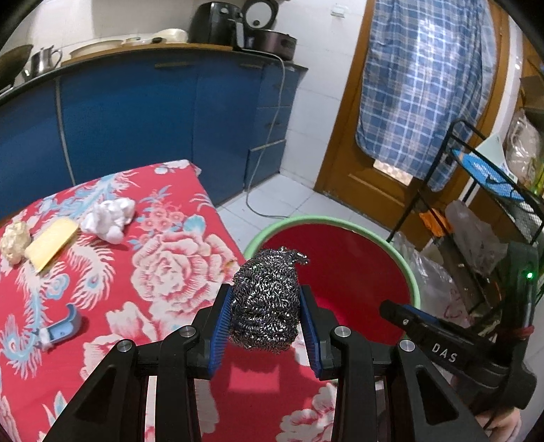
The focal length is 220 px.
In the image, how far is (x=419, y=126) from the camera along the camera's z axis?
2.901 feet

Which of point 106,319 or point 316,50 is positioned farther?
point 316,50

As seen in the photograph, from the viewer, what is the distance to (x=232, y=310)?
101 millimetres

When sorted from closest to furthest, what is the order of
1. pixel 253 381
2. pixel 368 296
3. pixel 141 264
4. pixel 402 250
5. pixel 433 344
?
pixel 433 344, pixel 253 381, pixel 141 264, pixel 368 296, pixel 402 250

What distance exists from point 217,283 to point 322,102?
50.63 inches

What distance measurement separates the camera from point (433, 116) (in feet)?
2.658

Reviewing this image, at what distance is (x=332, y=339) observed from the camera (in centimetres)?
7.0

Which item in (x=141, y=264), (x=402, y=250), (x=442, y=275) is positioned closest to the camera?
(x=141, y=264)

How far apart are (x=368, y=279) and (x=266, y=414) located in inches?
11.56

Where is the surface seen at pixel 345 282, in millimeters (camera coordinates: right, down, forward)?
(144, 119, 397)

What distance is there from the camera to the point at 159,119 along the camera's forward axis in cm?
57.6

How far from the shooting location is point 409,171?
1016mm

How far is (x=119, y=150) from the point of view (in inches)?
19.99

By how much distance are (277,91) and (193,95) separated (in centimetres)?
55.2

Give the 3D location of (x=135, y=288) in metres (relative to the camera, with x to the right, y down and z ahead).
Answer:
(-0.132, 0.064, 0.173)

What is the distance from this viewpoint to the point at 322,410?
11.9cm

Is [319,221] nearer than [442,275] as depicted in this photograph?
Yes

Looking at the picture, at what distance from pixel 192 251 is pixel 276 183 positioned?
4.181 feet

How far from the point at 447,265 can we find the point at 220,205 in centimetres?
105.5

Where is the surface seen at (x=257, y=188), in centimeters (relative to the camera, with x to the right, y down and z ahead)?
(-9.2, -20.3, 135.6)

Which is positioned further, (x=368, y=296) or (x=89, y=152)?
(x=89, y=152)

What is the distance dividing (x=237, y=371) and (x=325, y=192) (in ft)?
4.584

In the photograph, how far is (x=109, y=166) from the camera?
50.2cm
